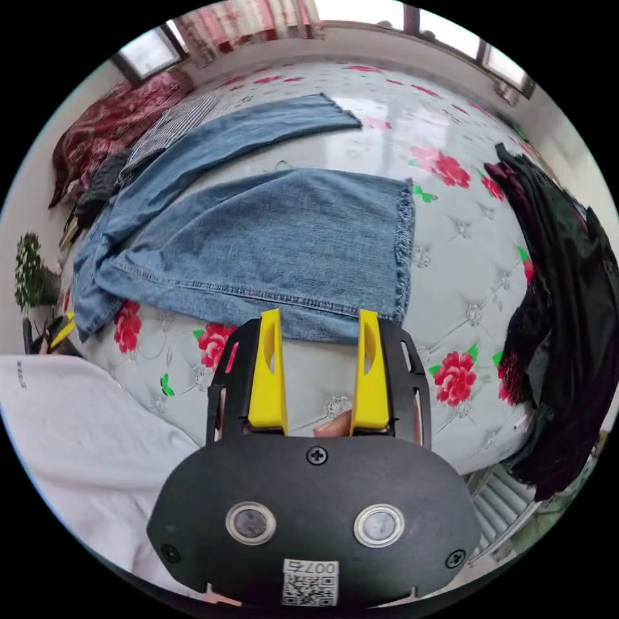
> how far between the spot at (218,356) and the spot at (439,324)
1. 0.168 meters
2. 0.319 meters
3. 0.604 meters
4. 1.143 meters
2
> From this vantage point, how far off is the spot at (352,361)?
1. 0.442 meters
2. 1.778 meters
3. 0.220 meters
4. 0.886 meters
3
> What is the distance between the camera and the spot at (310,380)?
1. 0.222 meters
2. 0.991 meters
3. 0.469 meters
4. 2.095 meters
1
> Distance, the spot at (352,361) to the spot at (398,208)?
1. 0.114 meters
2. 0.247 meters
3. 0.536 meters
2
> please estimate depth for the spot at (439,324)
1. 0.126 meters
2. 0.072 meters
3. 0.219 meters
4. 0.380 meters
3
